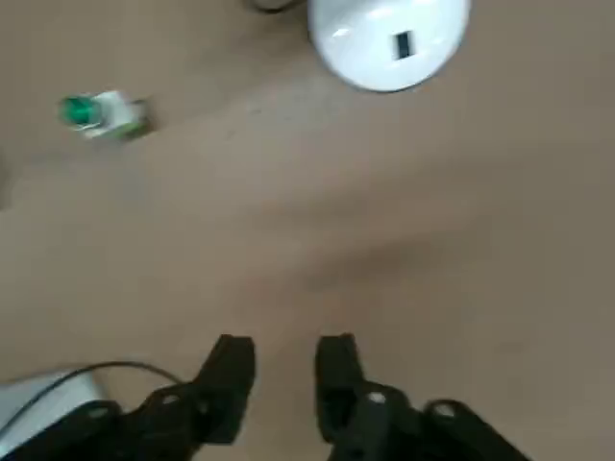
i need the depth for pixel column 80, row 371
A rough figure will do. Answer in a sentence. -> It's 439 millimetres away.
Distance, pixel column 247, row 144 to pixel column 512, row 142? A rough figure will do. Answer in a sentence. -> The distance is about 262 millimetres.
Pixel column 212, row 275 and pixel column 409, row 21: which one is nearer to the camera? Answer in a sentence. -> The nearer one is pixel column 409, row 21.
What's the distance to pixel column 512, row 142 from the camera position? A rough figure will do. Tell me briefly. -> About 362 millimetres.
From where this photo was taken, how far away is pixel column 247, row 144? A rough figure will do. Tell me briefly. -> Close to 373 millimetres.
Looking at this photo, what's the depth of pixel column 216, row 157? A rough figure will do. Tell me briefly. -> Maybe 377 millimetres.
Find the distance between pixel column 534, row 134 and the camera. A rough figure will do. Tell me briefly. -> Around 360 millimetres.
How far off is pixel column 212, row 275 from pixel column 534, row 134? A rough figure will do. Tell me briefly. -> Roughly 358 millimetres.
